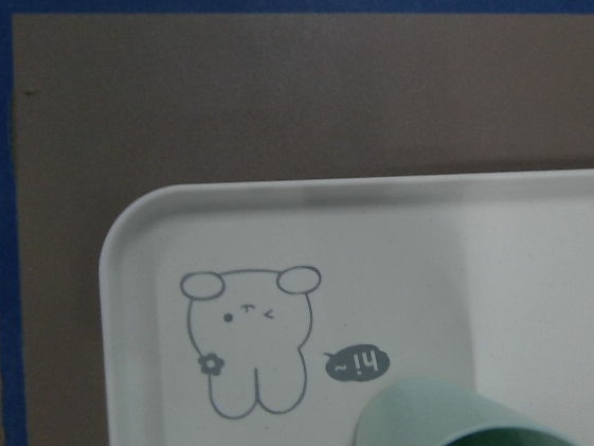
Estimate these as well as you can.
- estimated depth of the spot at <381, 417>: 0.203 m
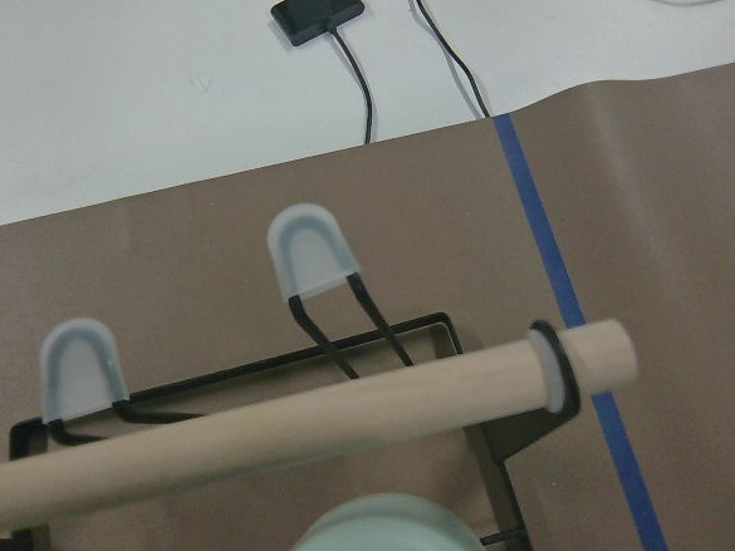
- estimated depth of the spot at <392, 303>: 0.314 m
